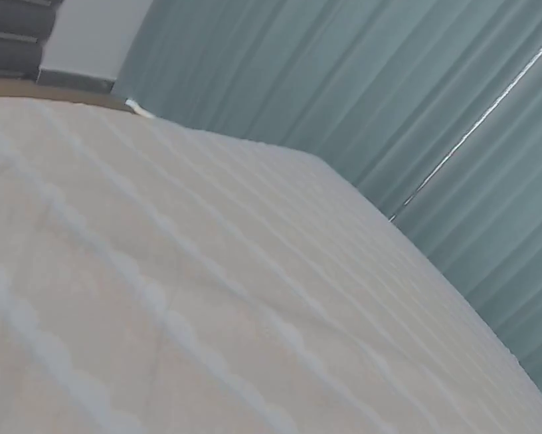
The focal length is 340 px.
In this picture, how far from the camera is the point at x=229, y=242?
About 33.8 centimeters
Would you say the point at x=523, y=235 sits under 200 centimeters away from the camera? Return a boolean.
True
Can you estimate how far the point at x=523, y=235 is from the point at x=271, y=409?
About 136.4 centimeters
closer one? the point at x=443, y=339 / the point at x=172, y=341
The point at x=172, y=341
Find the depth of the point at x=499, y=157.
About 120.1 centimeters
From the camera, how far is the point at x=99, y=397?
About 13.6 centimeters
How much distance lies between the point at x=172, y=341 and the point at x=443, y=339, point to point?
About 50.5 centimeters
